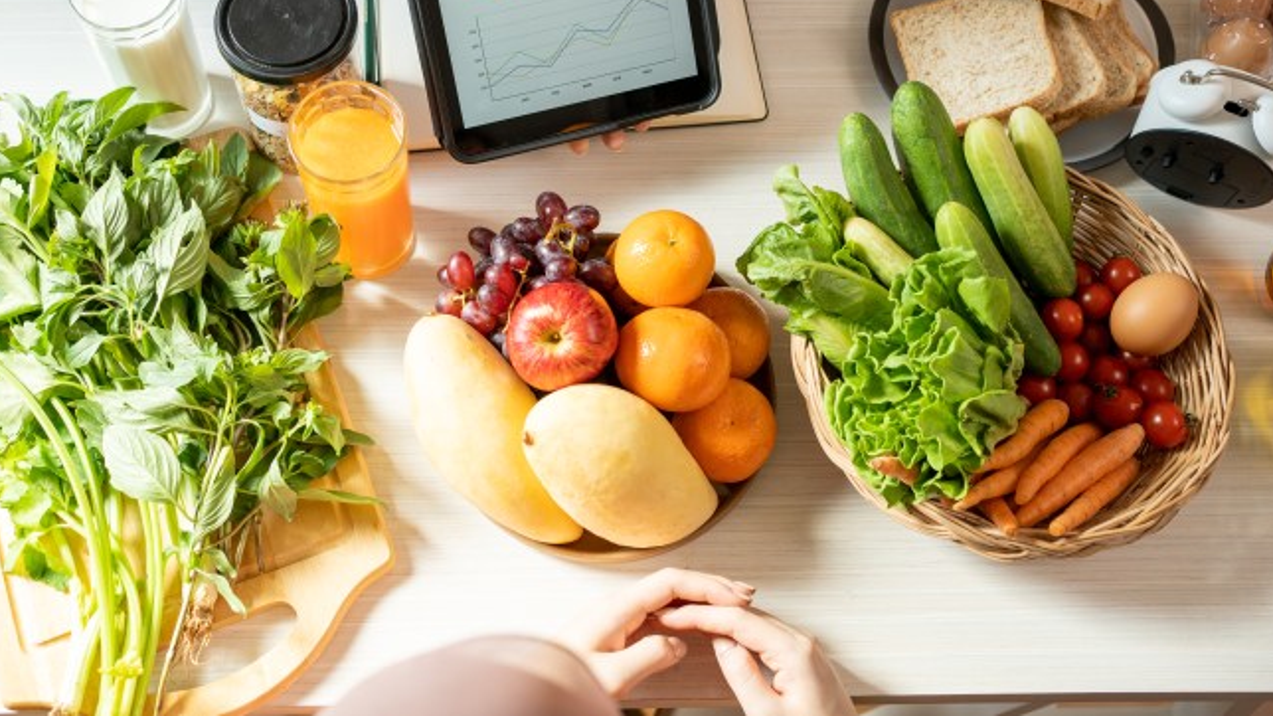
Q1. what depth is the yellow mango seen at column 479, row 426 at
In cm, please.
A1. ~109.7 centimeters.

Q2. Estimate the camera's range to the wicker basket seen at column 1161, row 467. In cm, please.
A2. ~109.5 centimeters.

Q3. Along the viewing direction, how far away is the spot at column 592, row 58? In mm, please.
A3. ~1222 millimeters.

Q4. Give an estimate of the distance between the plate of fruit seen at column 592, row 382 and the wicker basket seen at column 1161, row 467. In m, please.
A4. ~0.345 meters.

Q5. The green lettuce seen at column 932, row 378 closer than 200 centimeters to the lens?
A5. Yes.

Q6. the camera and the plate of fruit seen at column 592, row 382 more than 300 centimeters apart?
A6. No.

